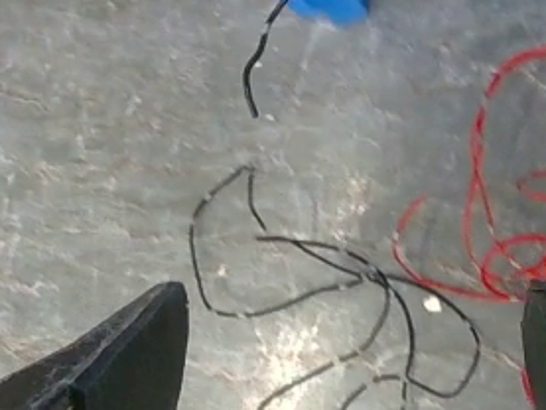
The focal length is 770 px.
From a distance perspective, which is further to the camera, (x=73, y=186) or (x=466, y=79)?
(x=73, y=186)

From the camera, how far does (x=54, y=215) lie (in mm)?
395

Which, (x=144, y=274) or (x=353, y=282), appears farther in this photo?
(x=144, y=274)

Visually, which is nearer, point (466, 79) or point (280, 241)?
point (466, 79)

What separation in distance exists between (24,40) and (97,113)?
0.201ft

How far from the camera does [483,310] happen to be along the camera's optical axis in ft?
1.01

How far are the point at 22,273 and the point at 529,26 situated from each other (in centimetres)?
26.9

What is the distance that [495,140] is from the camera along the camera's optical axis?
31.3cm

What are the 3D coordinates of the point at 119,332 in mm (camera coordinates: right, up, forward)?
(-23, -19, 121)

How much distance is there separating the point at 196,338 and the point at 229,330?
17 mm

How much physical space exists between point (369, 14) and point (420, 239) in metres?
0.10

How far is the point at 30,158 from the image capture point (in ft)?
1.32

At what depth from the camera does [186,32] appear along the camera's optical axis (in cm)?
37.6

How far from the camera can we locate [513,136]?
310 millimetres

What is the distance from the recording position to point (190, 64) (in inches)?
14.69

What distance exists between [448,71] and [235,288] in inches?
5.29

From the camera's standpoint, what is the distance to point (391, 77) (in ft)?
1.09

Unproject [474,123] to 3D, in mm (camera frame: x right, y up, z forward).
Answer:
(85, 34, 317)

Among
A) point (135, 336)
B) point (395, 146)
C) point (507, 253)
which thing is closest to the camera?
point (135, 336)

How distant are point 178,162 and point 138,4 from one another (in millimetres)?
83

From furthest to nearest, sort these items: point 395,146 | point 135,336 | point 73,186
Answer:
point 73,186
point 395,146
point 135,336

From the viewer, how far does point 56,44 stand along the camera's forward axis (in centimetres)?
40.5

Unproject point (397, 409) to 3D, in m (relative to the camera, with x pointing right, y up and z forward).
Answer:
(0.052, -0.085, 0.318)
